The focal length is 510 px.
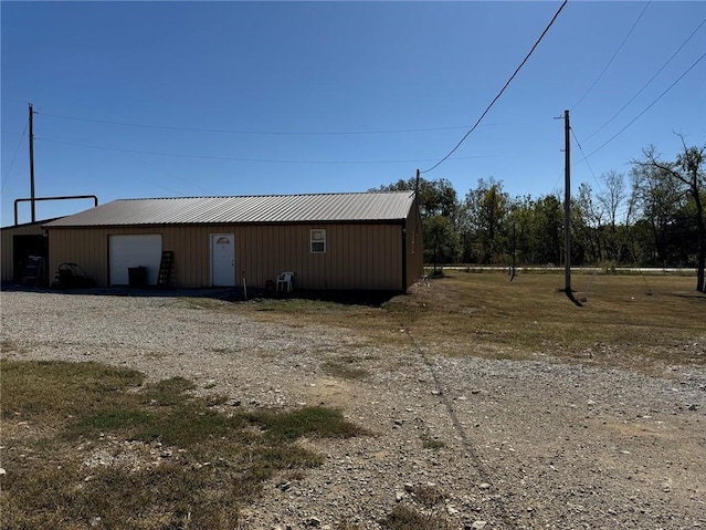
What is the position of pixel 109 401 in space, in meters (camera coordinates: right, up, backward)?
(-2.29, -1.28, -4.77)

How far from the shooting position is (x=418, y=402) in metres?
5.01

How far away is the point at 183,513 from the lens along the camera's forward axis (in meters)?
2.82

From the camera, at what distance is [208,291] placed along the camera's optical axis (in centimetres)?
1699

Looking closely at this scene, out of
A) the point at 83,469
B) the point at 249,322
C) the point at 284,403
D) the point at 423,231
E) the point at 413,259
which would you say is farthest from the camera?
the point at 423,231

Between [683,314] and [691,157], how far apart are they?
13.3 metres

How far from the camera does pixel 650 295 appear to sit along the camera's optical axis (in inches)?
756

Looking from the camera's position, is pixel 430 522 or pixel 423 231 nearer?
pixel 430 522

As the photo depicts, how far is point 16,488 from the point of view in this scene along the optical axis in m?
3.06

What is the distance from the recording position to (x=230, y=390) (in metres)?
5.26

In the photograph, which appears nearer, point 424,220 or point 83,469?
point 83,469

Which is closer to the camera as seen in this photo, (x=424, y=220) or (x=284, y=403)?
(x=284, y=403)

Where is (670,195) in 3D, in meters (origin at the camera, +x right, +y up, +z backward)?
(28.66, 6.29, -45.72)

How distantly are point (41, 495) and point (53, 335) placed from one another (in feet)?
20.6

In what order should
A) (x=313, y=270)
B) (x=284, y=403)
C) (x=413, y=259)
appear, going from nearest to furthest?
(x=284, y=403), (x=313, y=270), (x=413, y=259)

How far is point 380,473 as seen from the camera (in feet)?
11.2

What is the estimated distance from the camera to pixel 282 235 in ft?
58.1

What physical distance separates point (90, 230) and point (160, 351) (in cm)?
1449

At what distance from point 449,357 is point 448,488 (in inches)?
161

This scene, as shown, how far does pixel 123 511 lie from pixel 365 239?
47.3 ft

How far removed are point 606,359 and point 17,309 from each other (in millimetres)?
12595

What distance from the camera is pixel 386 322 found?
1146 cm

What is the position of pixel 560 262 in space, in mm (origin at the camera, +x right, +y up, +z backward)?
(20187, 213, -49166)
